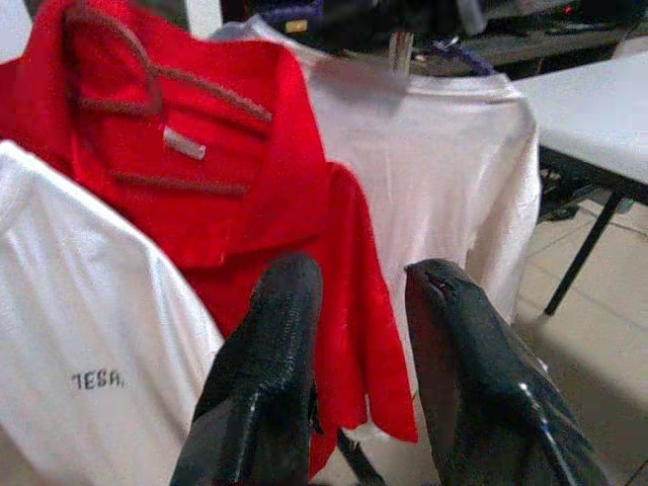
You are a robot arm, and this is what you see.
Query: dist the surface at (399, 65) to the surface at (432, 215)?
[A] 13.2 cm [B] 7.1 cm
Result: [A] 13.2 cm
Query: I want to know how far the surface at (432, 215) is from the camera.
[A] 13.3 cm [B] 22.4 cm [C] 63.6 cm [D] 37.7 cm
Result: [D] 37.7 cm
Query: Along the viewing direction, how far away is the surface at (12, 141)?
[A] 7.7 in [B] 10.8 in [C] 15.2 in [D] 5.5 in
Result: [B] 10.8 in
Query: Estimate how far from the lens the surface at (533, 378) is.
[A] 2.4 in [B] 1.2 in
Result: [A] 2.4 in
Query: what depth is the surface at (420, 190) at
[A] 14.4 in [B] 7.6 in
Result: [A] 14.4 in
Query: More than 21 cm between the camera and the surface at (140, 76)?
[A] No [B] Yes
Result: [B] Yes
